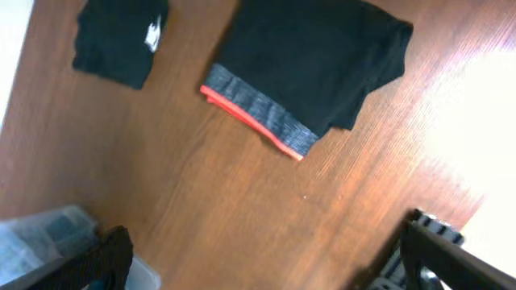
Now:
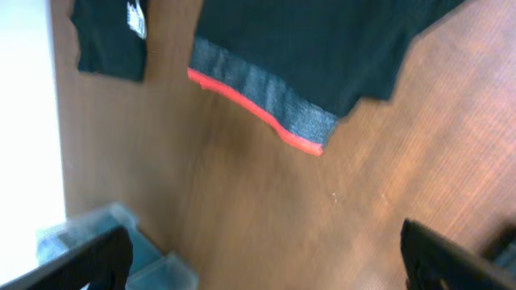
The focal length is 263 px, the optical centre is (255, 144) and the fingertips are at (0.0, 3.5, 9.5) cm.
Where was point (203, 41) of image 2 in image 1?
[221, 68]
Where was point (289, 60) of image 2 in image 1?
[289, 94]
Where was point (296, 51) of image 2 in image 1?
[295, 89]
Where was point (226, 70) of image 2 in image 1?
[236, 93]
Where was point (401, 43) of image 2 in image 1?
[361, 96]
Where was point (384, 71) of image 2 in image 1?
[350, 111]
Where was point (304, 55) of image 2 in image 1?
[301, 93]
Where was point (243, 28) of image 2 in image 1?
[256, 65]
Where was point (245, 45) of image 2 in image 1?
[255, 77]
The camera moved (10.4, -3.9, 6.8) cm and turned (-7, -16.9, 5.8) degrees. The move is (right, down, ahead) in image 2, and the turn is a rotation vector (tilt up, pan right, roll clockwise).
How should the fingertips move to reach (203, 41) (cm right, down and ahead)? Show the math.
Same point in image 1: (221, 68)
Lens distortion: small
Corrected for the turn = (221, 68) rotated by (7, 16.9, -5.8) degrees = (290, 31)
Shift in x = 290 - 203 = 87 px
Pixels from centre = 290 - 255 = 35 px
Depth = (focal length × move right - pixels from centre × move ahead) / shift = (263 × 10.4 - 35 × 6.8) / 87 = (2735.2 - 238) / 87 = 2497.2 / 87 = 28.7 cm
Right of the camera = (x - centre x) × depth / focal length = (203 - 255) × 28.7 / 263 = -5.7 cm
Down from the camera = (y - centre y) × depth / focal length = (41 - 144) × 28.7 / 263 = -11.2 cm
From the fingertips = (right, down, depth) - fingertips = (-5.7, -11.2, 28.7) - (0.0, 3.5, 9.5) = (-5.7, -14.7, 19.2) cm
If I closed now, would that point be between the fingertips? no
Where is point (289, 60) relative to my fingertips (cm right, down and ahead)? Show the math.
Same point in image 1: (289, 94)
Lens distortion: small
Corrected for the turn = (289, 94) rotated by (7, 16.9, -5.8) degrees = (368, 46)
Shift in x = 368 - 289 = 79 px
Pixels from centre = 368 - 255 = 113 px
Depth = (focal length × move right - pixels from centre × move ahead) / shift = (263 × 10.4 - 113 × 6.8) / 79 = (2735.2 - 768.4) / 79 = 1966.8 / 79 = 24.9 cm
Right of the camera = (x - centre x) × depth / focal length = (289 - 255) × 24.9 / 263 = 3.2 cm
Down from the camera = (y - centre y) × depth / focal length = (60 - 144) × 24.9 / 263 = -8.0 cm
From the fingertips = (right, down, depth) - fingertips = (3.2, -8.0, 24.9) - (0.0, 3.5, 9.5) = (3.2, -11.5, 15.4) cm
If I closed now, would that point be between the fingertips? no
